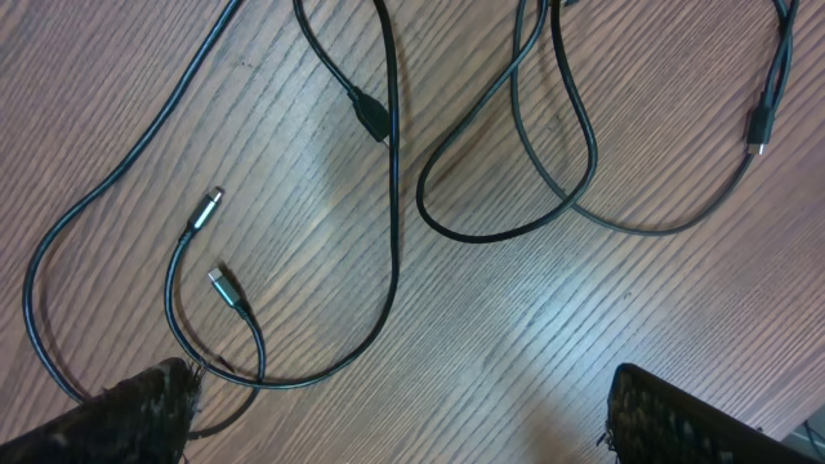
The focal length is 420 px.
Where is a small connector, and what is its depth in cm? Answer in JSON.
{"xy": [208, 205], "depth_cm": 27.3}
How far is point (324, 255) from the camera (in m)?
0.293
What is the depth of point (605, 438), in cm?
34.7
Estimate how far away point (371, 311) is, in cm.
30.6
